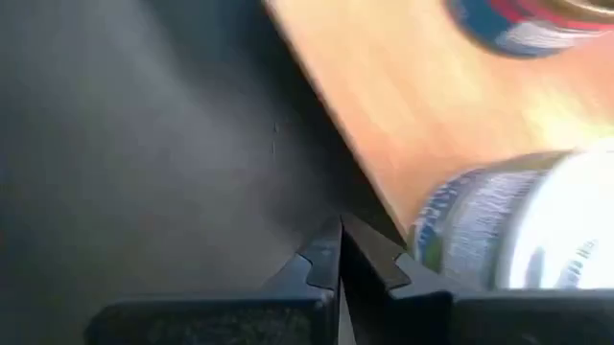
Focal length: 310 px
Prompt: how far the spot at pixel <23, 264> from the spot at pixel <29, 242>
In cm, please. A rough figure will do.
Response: About 2 cm.

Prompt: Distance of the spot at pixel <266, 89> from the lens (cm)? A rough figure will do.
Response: About 29 cm.

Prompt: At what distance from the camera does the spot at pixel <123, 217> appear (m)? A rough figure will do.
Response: About 0.27 m.

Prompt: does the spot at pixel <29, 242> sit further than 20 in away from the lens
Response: No.

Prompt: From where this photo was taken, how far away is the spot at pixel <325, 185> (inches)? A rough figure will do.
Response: About 11 in.

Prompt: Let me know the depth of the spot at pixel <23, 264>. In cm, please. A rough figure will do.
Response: About 26 cm.

